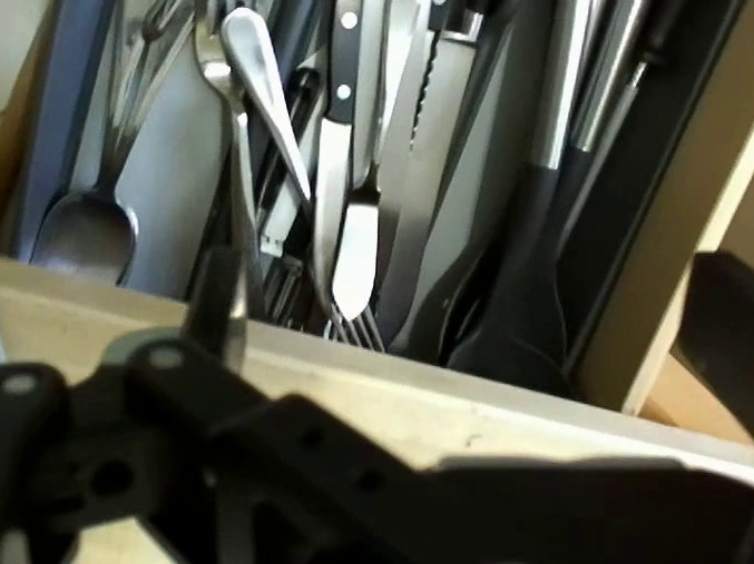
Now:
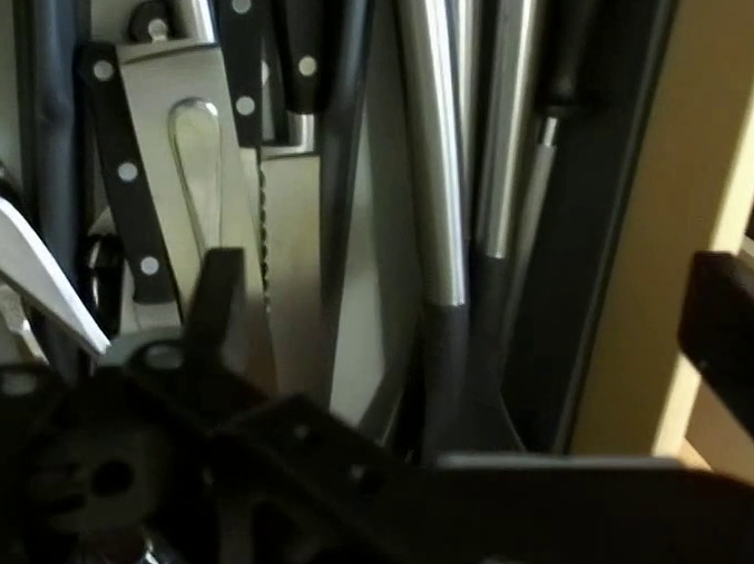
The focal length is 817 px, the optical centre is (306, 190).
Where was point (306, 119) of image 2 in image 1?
[477, 17]
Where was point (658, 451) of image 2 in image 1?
[671, 316]
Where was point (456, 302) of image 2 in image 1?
[551, 165]
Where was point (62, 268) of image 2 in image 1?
[281, 80]
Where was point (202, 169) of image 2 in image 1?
[399, 32]
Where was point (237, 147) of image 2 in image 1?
[425, 25]
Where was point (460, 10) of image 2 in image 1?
out of view
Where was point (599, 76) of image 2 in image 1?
[681, 44]
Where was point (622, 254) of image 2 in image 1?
[670, 176]
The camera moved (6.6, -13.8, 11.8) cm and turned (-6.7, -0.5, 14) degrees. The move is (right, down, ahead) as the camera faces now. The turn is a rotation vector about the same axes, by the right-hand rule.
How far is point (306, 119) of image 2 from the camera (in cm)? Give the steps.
Match in image 1: (477, 17)
Lens distortion: small
Without the rotation = (477, 17) rotated by (6.7, 0.5, -14) degrees = (430, -124)
Disparity in y = -124 − 119 = -243 px
Pixels from centre = -124 − 190 = -314 px
Depth = (focal length × move down − pixels from centre × move ahead) / disparity = (817 × (-13.8) − (-314) × 11.8) / (-243) = (-11274.6 − (-3705.2)) / (-243) = -7569.4 / (-243) = 31.1 cm
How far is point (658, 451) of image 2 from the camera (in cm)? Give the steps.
Match in image 1: (671, 316)
Lens distortion: small
Without the rotation = (671, 316) rotated by (6.7, 0.5, -14) degrees = (686, 128)
Disparity in y = 128 − 451 = -323 px
Pixels from centre = 128 − 190 = -62 px
Depth = (focal length × move down − pixels from centre × move ahead) / disparity = (817 × (-13.8) − (-62) × 11.8) / (-323) = (-11274.6 − (-731.6)) / (-323) = -10543 / (-323) = 32.6 cm
